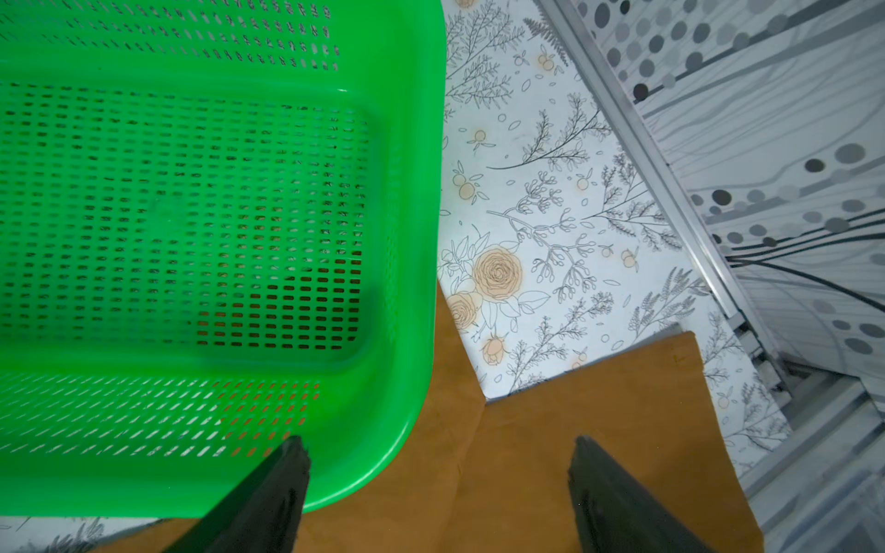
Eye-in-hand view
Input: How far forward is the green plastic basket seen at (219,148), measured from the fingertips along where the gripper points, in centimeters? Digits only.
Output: 18.6
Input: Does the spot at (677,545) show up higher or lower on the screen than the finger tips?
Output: lower
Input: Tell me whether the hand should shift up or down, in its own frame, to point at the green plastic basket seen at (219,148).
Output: up
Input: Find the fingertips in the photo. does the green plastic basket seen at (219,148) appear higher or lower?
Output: higher
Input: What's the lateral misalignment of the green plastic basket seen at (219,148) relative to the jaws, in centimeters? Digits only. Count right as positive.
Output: -16.7
